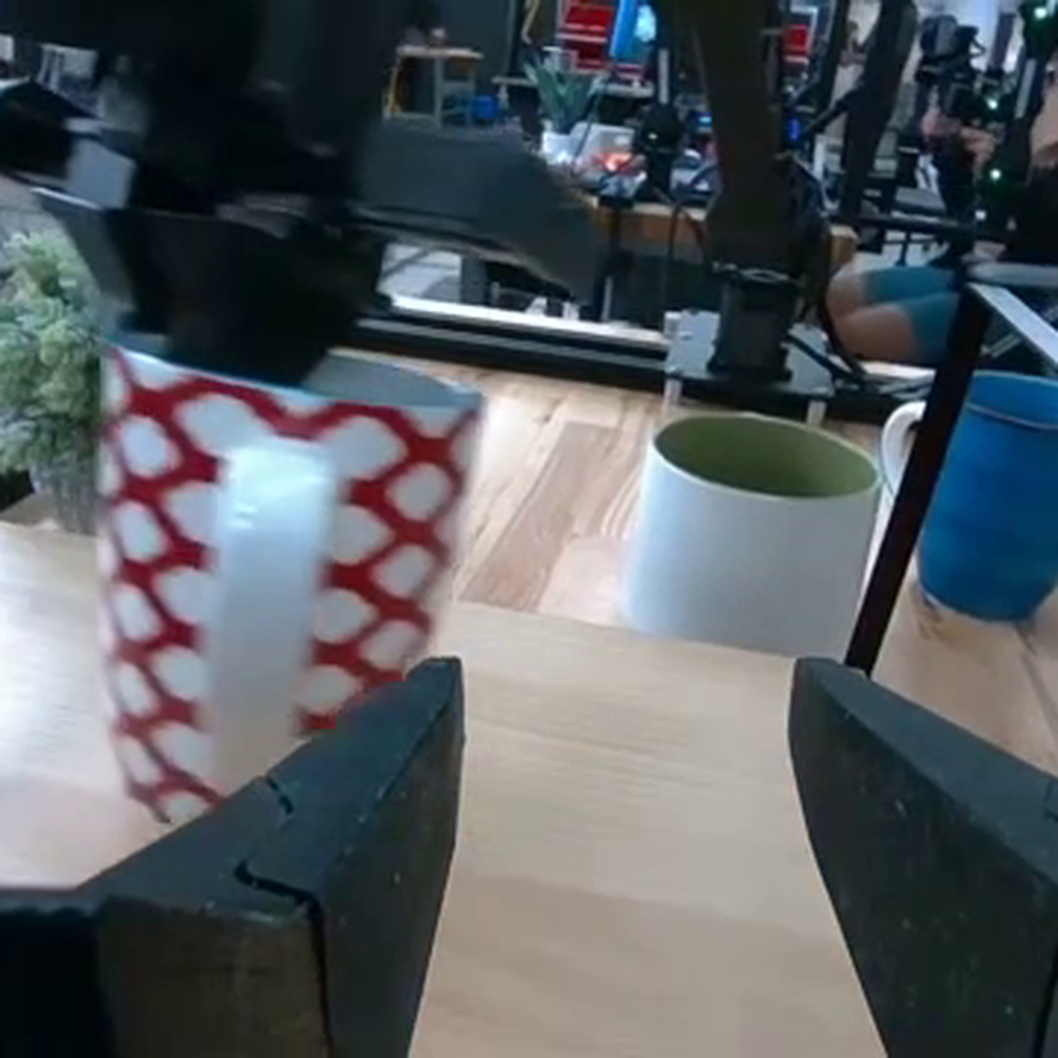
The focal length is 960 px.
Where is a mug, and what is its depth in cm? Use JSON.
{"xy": [274, 489], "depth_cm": 16.3}
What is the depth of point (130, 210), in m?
0.210
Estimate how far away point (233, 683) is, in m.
0.173
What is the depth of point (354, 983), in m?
0.065
